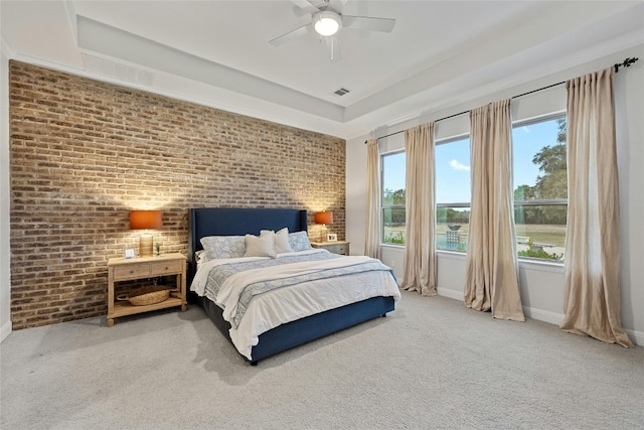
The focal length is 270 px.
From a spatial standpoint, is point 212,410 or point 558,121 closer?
point 212,410

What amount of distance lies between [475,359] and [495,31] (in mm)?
3506

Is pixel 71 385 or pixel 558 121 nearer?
pixel 71 385

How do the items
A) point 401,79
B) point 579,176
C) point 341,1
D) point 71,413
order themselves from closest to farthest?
point 71,413, point 341,1, point 579,176, point 401,79

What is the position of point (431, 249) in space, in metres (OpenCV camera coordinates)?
(1.80, 0.56, 4.52)

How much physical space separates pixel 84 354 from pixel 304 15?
4.00 meters

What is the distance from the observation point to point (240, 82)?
404 cm

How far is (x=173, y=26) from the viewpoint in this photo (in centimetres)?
302

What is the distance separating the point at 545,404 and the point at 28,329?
16.5ft

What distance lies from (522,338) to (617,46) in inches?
125

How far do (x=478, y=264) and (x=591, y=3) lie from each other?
296cm

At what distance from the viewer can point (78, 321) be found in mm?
3361

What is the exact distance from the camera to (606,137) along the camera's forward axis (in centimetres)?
283

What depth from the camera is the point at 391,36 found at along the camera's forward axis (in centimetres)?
321

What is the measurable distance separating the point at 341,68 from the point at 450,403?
399 cm

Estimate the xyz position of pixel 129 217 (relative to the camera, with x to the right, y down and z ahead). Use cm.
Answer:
(-261, 3, 371)

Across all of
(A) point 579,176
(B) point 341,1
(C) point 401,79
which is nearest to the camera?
(B) point 341,1

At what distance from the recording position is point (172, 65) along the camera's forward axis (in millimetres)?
3461

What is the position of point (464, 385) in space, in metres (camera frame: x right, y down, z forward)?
(1.11, 1.32, 2.13)

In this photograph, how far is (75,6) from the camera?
2727 mm

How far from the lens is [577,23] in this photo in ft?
8.50

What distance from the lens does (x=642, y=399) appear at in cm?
195

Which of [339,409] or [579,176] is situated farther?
[579,176]
